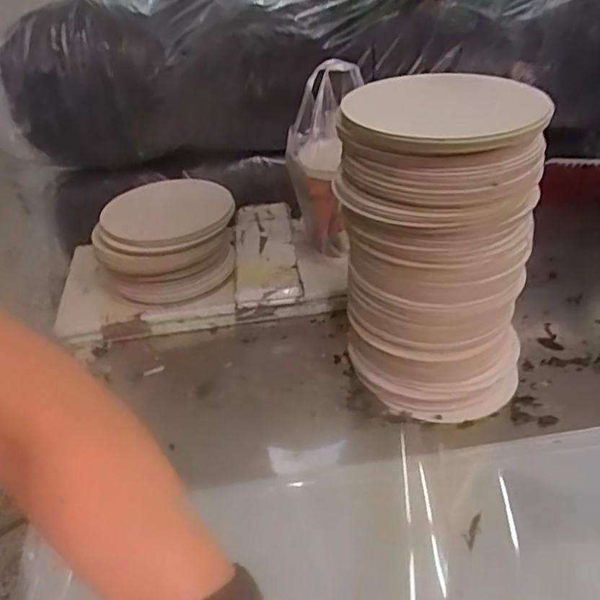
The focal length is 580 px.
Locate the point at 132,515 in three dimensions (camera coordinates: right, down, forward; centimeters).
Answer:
(-7.5, 9.7, 25.9)

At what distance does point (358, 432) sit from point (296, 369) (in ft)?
0.342

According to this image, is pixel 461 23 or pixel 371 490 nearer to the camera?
pixel 371 490

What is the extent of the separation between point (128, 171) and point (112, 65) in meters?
0.156

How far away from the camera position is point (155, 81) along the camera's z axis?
652 millimetres

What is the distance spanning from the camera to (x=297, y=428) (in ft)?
1.708

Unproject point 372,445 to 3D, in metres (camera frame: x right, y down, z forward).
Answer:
(0.062, 0.124, 0.491)

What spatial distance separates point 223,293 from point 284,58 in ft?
0.870

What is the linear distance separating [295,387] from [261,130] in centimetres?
34.0

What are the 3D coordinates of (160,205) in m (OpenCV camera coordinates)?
(-0.165, -0.112, 0.683)

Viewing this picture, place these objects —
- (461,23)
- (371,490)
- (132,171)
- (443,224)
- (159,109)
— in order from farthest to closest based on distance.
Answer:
(132,171)
(159,109)
(461,23)
(371,490)
(443,224)

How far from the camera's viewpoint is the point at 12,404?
9.54 inches

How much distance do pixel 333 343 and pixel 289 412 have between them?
99 millimetres

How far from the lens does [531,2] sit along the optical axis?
0.601 meters

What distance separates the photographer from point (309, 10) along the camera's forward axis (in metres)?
0.609

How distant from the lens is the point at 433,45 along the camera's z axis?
61.8cm

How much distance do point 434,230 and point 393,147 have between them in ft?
0.213

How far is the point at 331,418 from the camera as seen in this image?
52.6 cm

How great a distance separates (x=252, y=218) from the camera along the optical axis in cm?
73.3

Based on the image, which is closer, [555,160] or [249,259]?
[249,259]

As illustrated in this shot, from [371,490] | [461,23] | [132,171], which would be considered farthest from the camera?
[132,171]

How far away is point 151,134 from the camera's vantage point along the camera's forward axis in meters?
0.694
